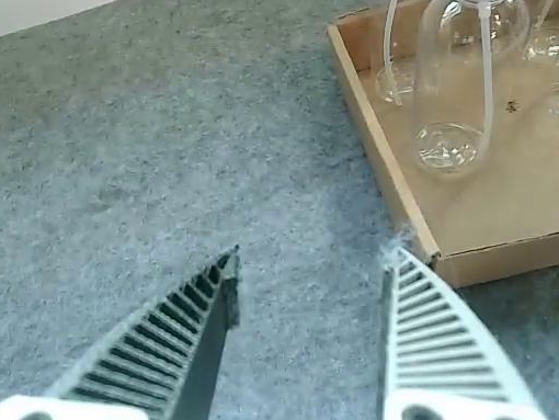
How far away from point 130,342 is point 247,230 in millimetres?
166

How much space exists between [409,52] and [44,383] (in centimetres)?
26.2

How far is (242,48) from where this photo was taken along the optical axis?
0.338 metres

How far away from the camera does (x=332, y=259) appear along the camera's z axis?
0.247m

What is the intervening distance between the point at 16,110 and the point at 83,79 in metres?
0.052

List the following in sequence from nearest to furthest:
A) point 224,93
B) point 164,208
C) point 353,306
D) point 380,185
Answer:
1. point 353,306
2. point 380,185
3. point 164,208
4. point 224,93

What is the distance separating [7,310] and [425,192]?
230 millimetres

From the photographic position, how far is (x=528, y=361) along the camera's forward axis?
21.0 cm

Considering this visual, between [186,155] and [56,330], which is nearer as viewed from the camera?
[56,330]

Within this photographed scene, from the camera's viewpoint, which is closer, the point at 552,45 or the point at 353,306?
the point at 353,306

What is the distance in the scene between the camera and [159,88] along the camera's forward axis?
332 millimetres

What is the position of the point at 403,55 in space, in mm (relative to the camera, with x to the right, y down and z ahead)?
(71, -89, 287)

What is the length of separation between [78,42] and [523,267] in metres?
0.340

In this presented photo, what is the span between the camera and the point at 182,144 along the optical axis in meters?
0.302

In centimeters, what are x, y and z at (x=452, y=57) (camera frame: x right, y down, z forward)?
(6.7, -5.9, 19.6)

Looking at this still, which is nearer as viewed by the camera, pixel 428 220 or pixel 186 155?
pixel 428 220

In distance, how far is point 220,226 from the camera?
0.268m

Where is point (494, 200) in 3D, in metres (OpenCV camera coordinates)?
(0.105, -0.005, 0.248)

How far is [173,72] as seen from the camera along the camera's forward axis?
0.337m

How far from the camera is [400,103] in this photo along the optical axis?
287 millimetres

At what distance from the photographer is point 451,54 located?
19.5 cm

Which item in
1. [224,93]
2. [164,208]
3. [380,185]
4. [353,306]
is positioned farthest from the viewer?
[224,93]

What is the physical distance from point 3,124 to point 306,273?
0.246 m
